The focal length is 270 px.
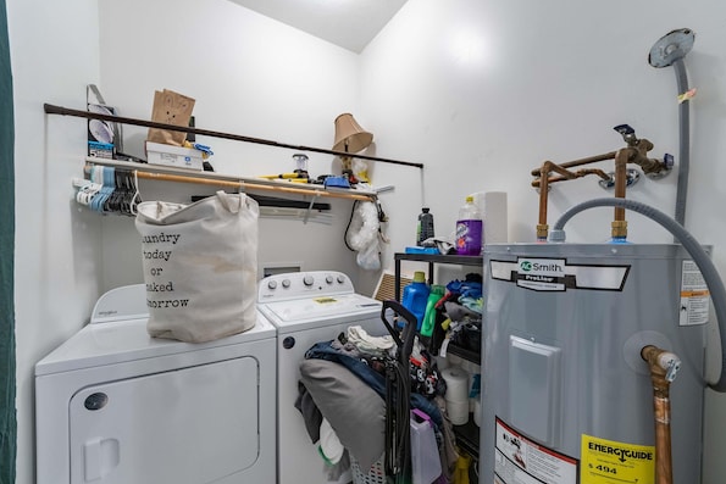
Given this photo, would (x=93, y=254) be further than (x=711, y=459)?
Yes

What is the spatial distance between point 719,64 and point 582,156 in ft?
1.19

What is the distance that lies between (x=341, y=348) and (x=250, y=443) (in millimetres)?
542

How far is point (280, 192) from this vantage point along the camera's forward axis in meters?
2.18

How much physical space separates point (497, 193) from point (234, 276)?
117cm

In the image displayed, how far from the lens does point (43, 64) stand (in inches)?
39.4

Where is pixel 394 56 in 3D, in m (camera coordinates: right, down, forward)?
(0.26, -1.45, 2.15)

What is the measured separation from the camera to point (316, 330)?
1331 millimetres

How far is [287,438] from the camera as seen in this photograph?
1226mm

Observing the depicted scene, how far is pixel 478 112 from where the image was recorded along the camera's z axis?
1.45 meters

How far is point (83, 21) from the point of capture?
1.44 m

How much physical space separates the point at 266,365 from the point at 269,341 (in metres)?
0.10

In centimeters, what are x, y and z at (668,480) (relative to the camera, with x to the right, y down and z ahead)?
(57, 45, 47)

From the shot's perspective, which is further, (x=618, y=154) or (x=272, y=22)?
(x=272, y=22)

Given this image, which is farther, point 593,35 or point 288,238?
point 288,238

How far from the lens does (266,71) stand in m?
2.26

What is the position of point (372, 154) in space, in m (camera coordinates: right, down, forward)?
(0.09, -0.77, 2.41)

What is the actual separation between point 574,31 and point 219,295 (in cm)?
173

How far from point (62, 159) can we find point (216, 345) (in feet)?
3.29

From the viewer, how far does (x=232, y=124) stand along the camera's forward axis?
2.11 m

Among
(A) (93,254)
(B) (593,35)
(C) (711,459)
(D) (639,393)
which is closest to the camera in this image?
(D) (639,393)

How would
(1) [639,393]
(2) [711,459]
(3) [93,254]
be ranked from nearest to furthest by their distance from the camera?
(1) [639,393] < (2) [711,459] < (3) [93,254]

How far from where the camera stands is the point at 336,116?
256 cm
